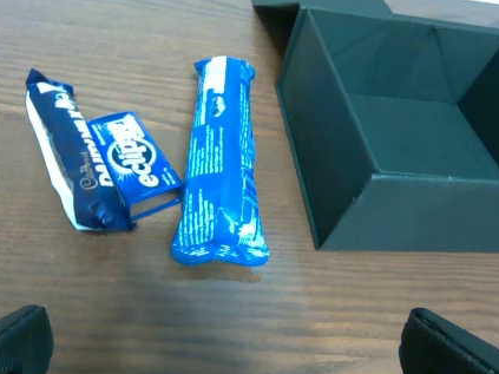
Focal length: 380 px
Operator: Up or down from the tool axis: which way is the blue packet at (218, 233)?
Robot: In gripper coordinates, pointing straight at the blue packet at (218, 233) requires the gripper to move down.
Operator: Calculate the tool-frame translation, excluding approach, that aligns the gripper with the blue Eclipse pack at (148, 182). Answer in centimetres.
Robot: Move the gripper 4.7 cm to the left and 2.9 cm down.
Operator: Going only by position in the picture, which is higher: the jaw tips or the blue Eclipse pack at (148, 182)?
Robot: The blue Eclipse pack at (148, 182) is higher in the picture.
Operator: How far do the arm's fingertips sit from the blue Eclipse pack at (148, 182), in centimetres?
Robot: Something like 15.9 cm.
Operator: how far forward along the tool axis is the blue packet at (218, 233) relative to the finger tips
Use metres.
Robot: I'd say 0.117 m.
